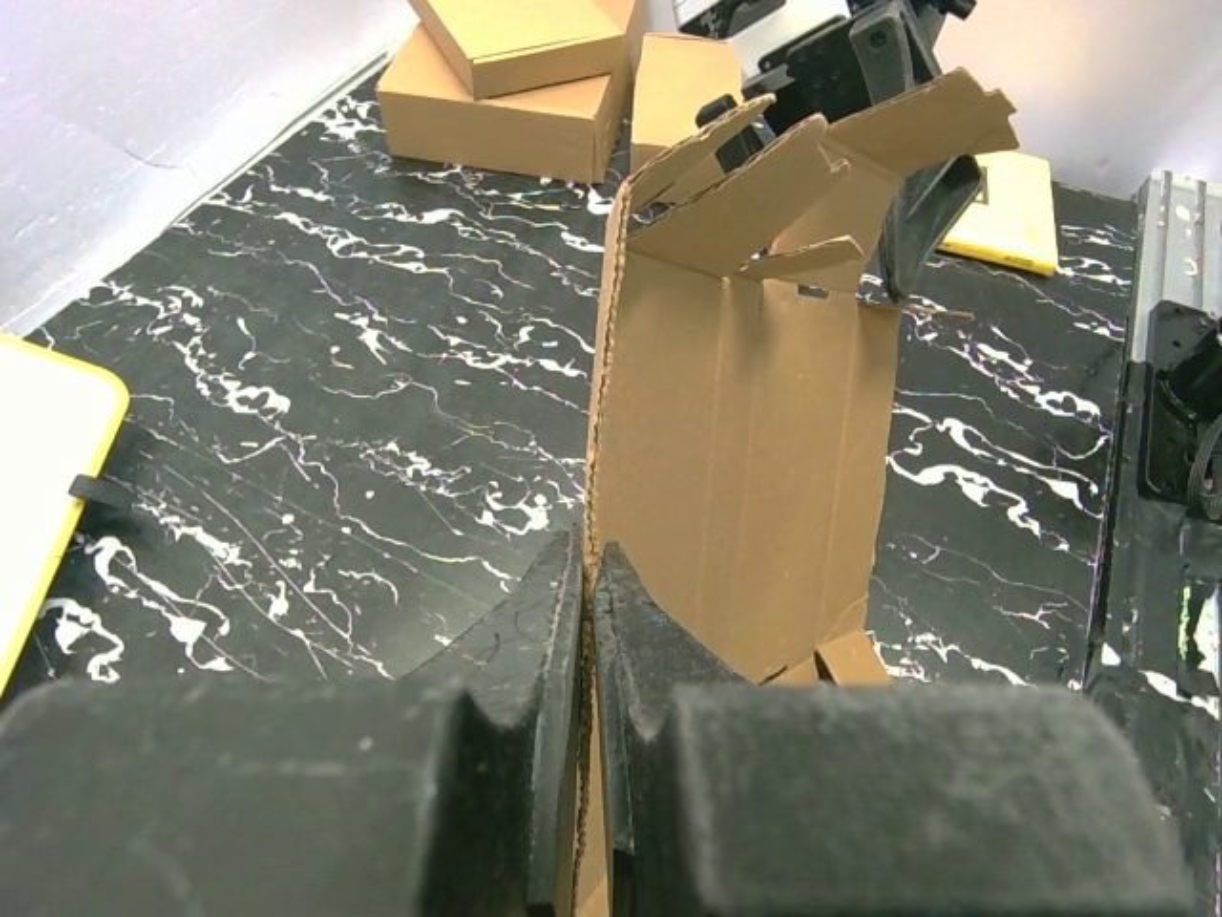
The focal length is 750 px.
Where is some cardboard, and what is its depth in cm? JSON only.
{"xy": [684, 71], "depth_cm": 65.2}
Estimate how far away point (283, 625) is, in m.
0.41
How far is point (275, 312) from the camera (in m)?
0.54
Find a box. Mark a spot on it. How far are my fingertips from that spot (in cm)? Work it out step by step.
Where the fingertips would meet: at (587, 559), depth ≈ 14.9 cm
Box: at (520, 46), depth ≈ 58.4 cm
Forward = object depth - fingertip depth = 58.4 - 14.9 = 43.5 cm
Right of the fingertips ≈ -5.9 cm
Down from the fingertips ≈ -34.6 cm
Distance = sqrt(forward^2 + right^2 + down^2) = sqrt(43.5^2 + (-5.9)^2 + (-34.6)^2) = 55.9 cm
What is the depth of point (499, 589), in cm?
42.4
